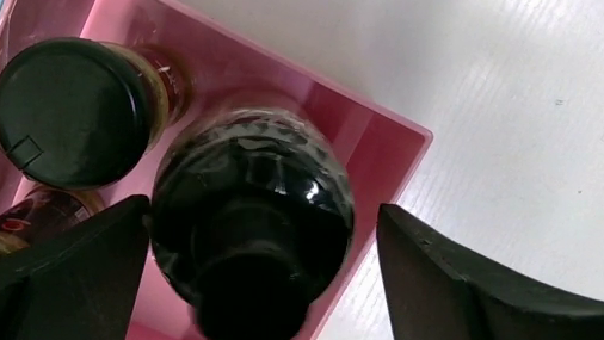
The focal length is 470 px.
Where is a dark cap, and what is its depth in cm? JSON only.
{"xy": [72, 105], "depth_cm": 12.1}
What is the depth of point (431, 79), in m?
0.235
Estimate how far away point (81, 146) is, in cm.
12.3
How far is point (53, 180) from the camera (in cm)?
12.5
